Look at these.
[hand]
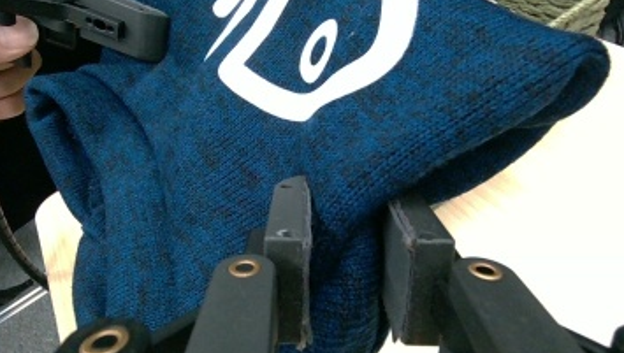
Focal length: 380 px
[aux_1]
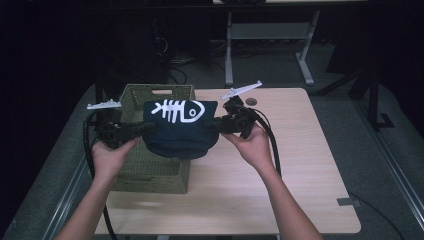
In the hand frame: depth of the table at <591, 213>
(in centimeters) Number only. 29.9
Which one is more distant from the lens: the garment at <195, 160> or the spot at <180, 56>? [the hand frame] spot at <180, 56>
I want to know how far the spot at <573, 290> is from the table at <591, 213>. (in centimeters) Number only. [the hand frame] 6.7
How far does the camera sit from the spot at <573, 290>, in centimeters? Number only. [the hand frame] 27.0
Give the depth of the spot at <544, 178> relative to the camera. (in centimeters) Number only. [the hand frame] 32.4
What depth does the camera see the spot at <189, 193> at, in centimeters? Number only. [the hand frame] 13.7
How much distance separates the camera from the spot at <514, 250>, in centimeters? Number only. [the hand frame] 29.6
